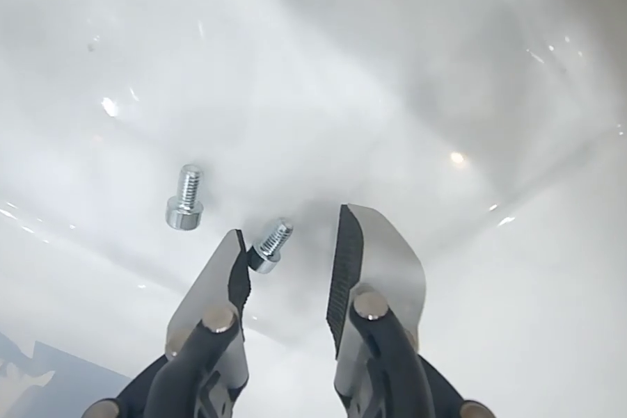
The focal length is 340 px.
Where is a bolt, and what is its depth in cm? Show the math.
Pixel: (183, 209)
Edge pixels: (180, 230), (193, 165)
Size in pixels = √((193 − 180)² + (230 − 165)²) = 66 px
True size ≈ 2.7 cm
Distance = focal length × true size ÷ size in pixels = 340 × 2.7 ÷ 66 = 13.9 cm
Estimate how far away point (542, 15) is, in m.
0.111
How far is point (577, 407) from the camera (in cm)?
22.8
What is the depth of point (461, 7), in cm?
11.1
